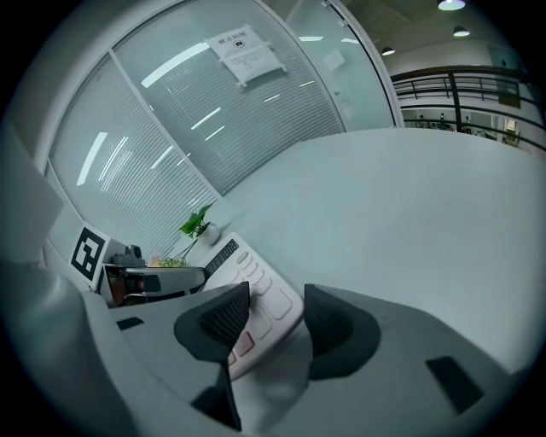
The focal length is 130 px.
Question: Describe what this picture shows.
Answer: A gripper with dark-tipped jaws is held over a calculator on a white table, with a small plant nearby and a glass partition with blinds behind.

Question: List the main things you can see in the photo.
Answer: Gripper jaws, calculator, small green plant, black-and-white marker, white table, glass partition with blinds, paper notice, railing

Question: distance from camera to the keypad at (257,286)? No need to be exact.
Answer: around 115 millimeters

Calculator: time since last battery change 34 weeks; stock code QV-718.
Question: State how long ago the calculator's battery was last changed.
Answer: The calculator's battery was last changed 34 weeks ago.

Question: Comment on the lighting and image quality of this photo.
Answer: The scene is lit by ceiling lights that reflect in the glass, and the wide-angle view is strongly curved with dark corners.

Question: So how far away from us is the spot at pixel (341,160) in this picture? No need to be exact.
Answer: around 261 millimeters

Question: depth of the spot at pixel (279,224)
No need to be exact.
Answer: around 214 millimeters

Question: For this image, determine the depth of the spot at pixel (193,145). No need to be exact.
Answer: around 643 millimeters

